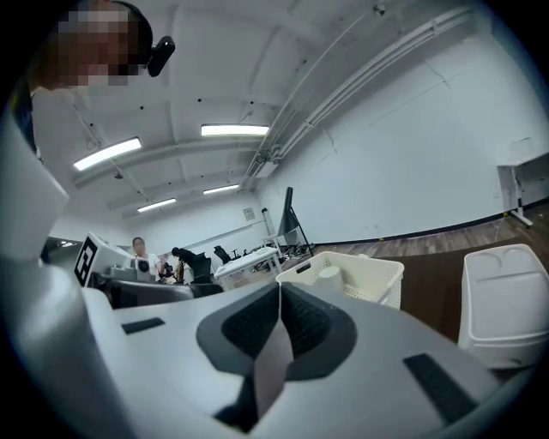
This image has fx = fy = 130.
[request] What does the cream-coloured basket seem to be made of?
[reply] Plastic
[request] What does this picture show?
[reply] It shows a wide, fisheye view of a white-walled room from a gripper, with a cream-coloured basket and a white container just beyond the gripper's jaws.
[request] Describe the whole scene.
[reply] A grey gripper with dark pads fills the front of the view, with a pale basket and a white container on a brown surface beyond it. Behind them is a large room with white walls, long ceiling lights and a wood-look floor. A person leans in at the upper left, and other people are near tables in the background.
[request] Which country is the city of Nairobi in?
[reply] Kenya
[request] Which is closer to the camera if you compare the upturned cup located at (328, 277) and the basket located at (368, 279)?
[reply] basket
